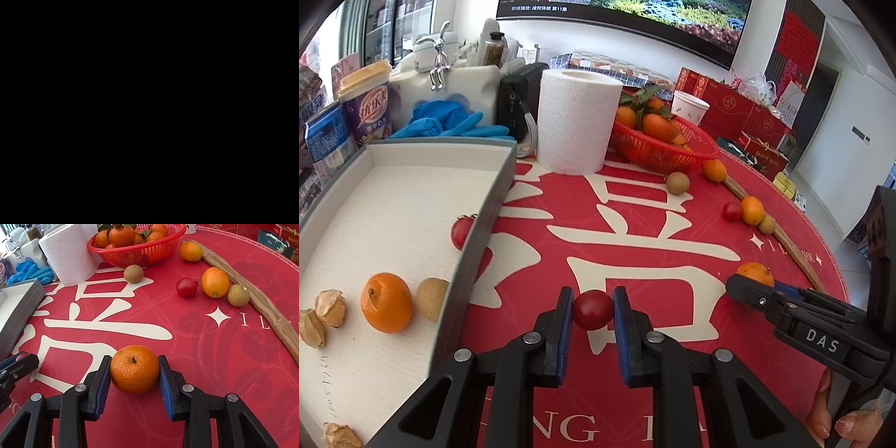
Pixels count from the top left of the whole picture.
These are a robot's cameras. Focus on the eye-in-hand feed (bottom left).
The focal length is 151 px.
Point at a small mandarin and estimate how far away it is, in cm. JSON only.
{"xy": [134, 368], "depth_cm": 9.3}
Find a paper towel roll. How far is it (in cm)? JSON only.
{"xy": [70, 251], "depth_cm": 19.8}
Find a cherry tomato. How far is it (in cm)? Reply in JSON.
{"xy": [186, 287], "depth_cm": 15.7}
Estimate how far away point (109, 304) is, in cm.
19.0
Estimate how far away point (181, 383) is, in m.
0.08
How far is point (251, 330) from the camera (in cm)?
12.3
